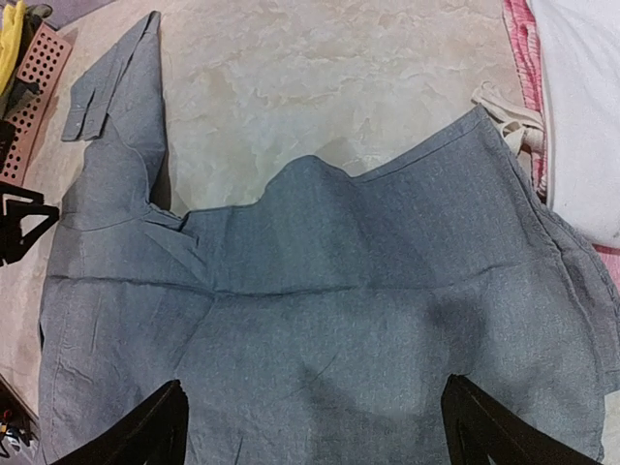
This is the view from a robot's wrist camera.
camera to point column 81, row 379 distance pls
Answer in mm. 276
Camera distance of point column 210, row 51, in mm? 309
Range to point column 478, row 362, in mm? 201
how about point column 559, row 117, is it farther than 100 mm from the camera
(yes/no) Yes.
